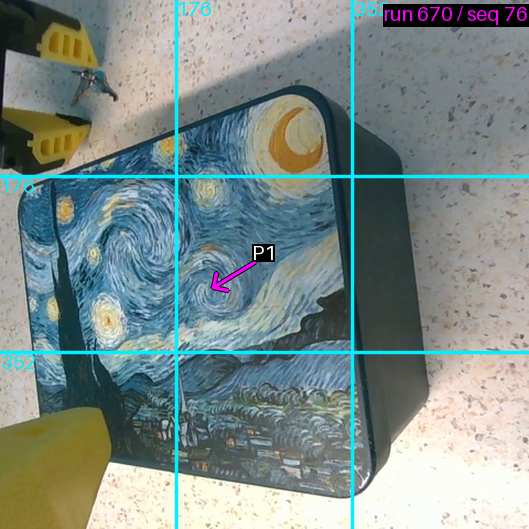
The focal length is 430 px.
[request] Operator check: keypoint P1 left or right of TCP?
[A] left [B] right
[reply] A
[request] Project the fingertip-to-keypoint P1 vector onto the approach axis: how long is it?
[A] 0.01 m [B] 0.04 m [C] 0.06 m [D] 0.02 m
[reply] C
